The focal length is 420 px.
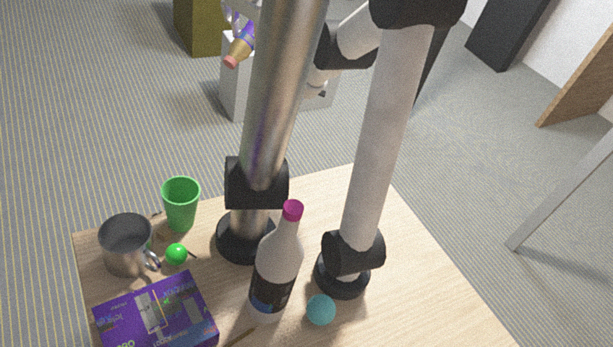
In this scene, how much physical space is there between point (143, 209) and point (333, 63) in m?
1.207

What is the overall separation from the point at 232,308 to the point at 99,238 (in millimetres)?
269

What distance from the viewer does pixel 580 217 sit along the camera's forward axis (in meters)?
2.183

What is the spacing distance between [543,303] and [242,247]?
59.03 inches

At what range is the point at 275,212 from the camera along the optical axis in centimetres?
96.8

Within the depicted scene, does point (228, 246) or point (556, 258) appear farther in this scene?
point (556, 258)

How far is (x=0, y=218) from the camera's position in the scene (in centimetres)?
152.7

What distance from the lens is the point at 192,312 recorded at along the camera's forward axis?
2.375 ft

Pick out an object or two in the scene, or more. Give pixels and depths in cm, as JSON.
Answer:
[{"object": "cup", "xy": [181, 194], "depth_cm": 87.8}, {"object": "cube", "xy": [163, 233], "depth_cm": 84.6}, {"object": "bottle", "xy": [241, 46], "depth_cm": 91.0}]

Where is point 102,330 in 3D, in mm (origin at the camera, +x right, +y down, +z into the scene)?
(-327, 252, 674)

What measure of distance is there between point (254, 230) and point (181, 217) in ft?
0.500

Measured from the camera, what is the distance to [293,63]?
506 millimetres

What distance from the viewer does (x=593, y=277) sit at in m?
1.917

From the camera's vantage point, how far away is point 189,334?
2.290 feet

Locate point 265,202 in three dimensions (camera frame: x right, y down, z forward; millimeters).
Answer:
(-72, 50, 739)

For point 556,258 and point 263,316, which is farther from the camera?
point 556,258

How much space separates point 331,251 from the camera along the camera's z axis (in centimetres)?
79.5
